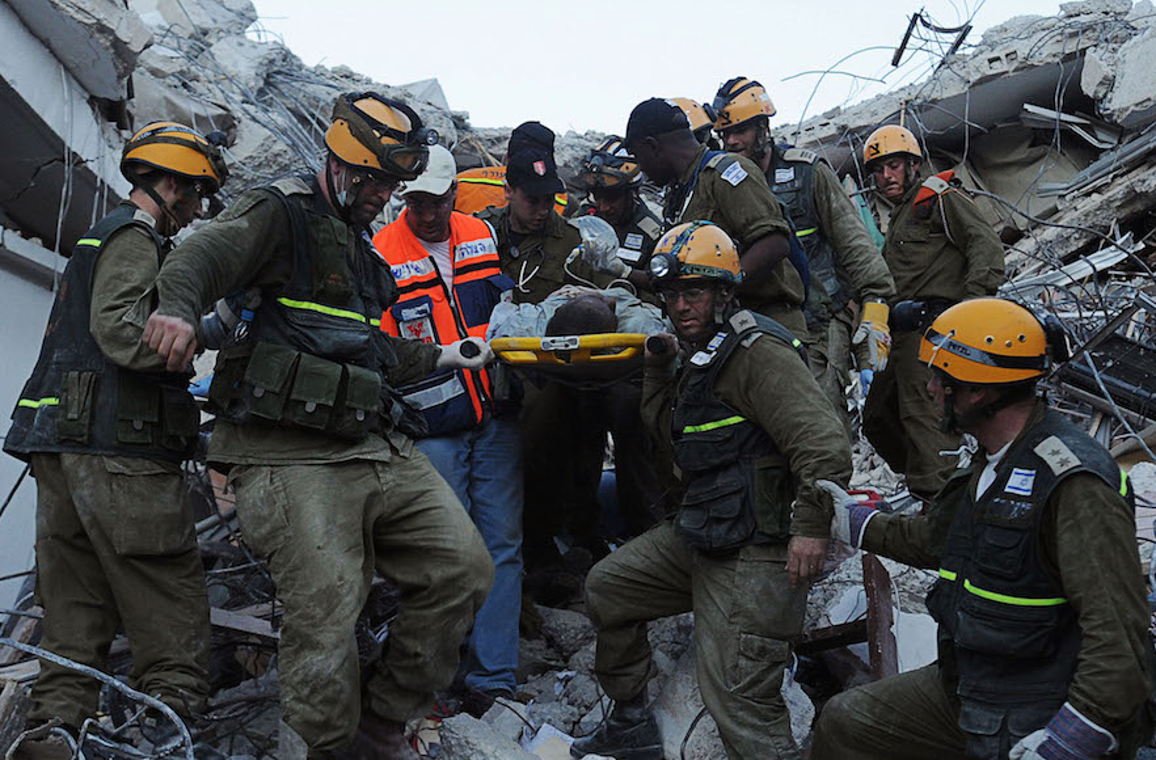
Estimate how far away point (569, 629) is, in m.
4.785
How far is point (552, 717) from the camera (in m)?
4.234
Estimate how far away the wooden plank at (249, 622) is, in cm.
395.1
